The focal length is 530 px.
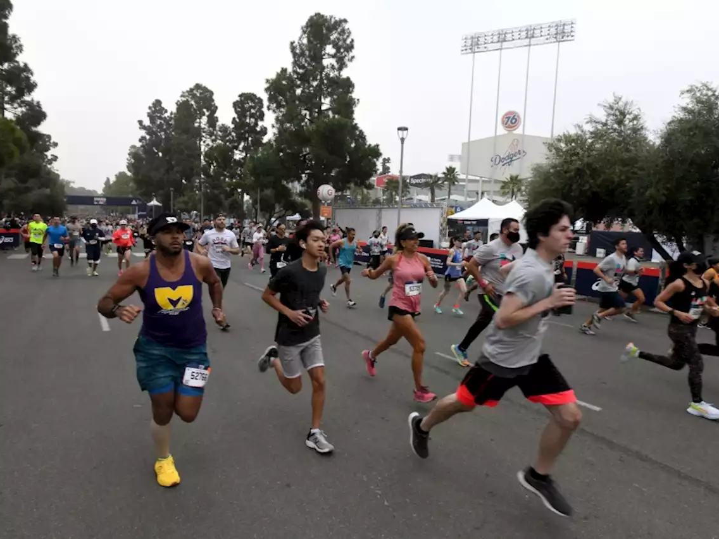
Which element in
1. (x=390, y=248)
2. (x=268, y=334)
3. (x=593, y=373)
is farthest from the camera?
(x=390, y=248)

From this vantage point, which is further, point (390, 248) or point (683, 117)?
point (390, 248)

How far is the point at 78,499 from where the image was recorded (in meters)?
3.17

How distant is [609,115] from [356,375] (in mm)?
14455

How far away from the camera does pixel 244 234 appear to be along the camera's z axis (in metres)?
27.8

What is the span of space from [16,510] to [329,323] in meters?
6.48

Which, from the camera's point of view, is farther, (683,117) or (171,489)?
(683,117)

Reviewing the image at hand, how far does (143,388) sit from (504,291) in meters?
2.30

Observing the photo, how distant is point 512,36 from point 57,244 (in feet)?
200

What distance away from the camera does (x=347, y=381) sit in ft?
19.1

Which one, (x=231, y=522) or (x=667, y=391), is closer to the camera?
(x=231, y=522)

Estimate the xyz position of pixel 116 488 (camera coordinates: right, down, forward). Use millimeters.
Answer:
(-1525, 1377, 3315)

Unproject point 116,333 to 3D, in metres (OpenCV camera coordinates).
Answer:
(-3.65, 0.96, 7.91)

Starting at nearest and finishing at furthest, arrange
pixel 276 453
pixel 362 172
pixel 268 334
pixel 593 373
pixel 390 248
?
pixel 276 453 → pixel 593 373 → pixel 268 334 → pixel 390 248 → pixel 362 172

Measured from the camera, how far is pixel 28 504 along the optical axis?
10.1ft

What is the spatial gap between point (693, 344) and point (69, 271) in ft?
54.4

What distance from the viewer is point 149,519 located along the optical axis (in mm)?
2993

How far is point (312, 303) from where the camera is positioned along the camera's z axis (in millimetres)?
4119

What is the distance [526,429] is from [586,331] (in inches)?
220

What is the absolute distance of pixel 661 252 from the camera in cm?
1529

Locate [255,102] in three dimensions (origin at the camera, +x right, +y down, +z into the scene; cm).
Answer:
(-1033, -1660, 5257)

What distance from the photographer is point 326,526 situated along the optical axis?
299cm

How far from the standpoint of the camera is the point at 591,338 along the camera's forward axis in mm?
8994
